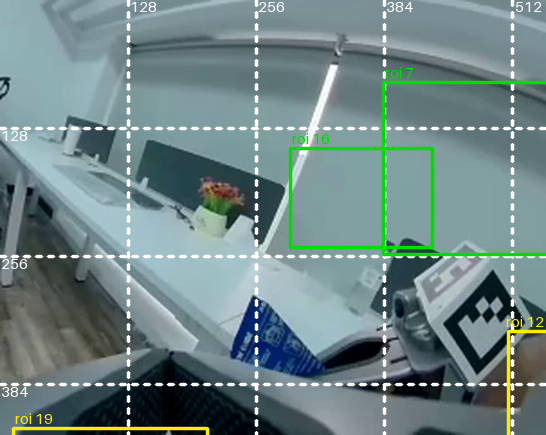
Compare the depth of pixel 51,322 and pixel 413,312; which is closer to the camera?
pixel 413,312
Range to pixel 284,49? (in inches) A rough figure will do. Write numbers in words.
fifty-five inches
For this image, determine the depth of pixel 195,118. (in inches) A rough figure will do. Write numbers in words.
sixty-three inches
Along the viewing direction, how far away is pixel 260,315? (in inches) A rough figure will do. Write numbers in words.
ten inches
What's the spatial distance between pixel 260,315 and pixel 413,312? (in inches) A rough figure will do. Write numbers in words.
five inches
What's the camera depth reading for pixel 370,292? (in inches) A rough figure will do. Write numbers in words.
thirty-one inches
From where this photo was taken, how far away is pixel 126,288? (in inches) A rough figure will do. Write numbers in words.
sixty inches
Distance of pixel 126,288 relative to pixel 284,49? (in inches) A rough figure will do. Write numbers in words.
sixty-seven inches
